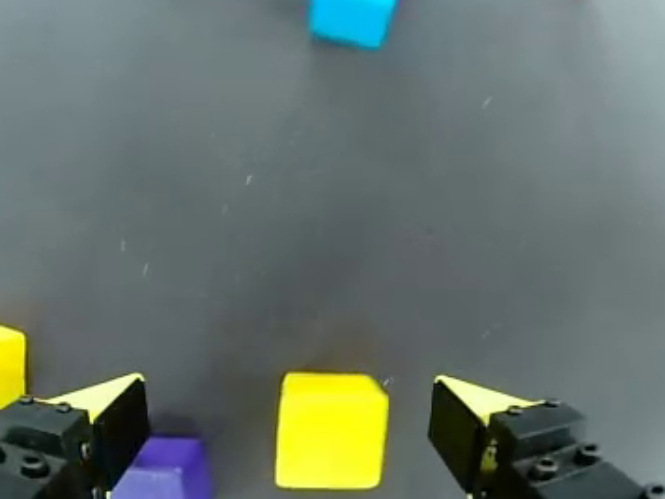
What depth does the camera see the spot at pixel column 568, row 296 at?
Depth: 14.6 cm.
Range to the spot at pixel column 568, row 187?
It's roughly 15.2 cm from the lens.
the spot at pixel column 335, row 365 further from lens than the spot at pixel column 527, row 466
Yes.
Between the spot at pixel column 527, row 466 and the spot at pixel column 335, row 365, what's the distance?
Estimated: 8.2 cm.
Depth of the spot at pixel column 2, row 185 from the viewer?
12.9 cm from the camera.
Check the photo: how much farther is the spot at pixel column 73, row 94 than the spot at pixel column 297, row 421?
The spot at pixel column 73, row 94 sits 3.3 cm further back.
